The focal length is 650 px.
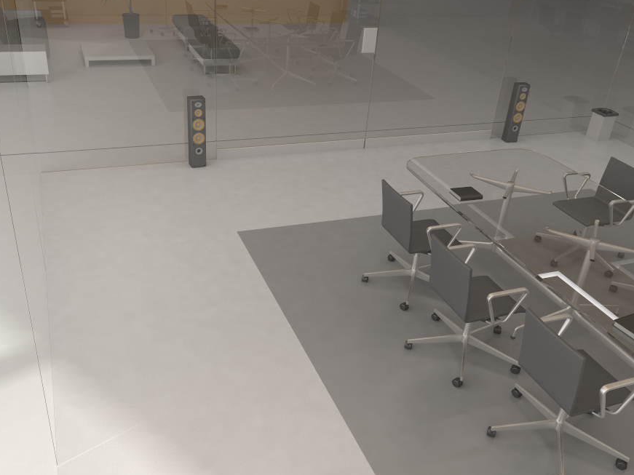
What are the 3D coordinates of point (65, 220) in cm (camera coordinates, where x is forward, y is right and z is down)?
(540, -211, -15)

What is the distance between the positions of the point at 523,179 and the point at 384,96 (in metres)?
2.55

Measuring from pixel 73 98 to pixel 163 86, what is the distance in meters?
0.83

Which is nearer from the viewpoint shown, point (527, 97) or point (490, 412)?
point (490, 412)

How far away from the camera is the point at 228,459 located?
3314 mm

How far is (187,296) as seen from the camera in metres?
4.57

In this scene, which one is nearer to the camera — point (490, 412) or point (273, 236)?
point (490, 412)

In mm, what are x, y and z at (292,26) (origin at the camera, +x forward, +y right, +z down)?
(6397, -237, -2076)

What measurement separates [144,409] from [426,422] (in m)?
1.59

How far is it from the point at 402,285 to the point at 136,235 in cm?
219

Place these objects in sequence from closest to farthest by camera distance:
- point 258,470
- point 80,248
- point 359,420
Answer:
point 258,470 → point 359,420 → point 80,248

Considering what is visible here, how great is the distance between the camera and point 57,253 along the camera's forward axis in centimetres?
493

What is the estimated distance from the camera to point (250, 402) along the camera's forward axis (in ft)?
12.1

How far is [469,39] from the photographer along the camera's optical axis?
7.20 meters

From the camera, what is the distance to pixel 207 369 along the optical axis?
391 centimetres

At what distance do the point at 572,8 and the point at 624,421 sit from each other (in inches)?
213

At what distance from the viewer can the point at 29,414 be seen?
85.5 inches

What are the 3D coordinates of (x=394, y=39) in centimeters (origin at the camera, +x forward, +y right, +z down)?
(687, 81, -209)

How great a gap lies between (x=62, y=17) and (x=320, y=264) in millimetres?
3127

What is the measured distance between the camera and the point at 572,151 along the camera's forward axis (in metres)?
7.79

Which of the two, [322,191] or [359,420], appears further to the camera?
[322,191]

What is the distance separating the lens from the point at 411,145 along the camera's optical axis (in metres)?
7.58

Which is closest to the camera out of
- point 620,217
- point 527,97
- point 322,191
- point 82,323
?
point 82,323
